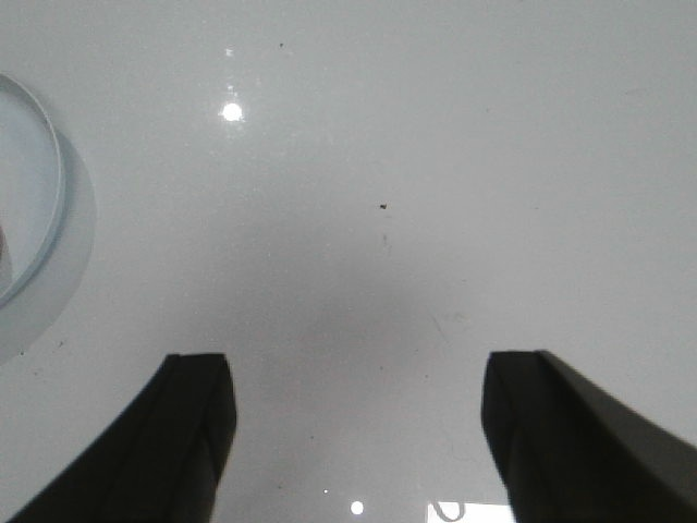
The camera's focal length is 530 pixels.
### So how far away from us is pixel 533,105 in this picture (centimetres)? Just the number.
34.0

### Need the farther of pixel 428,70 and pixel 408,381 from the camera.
pixel 428,70

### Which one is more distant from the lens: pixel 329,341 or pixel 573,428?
pixel 329,341

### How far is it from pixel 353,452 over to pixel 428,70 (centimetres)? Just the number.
24.0

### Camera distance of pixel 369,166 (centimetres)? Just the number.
33.6

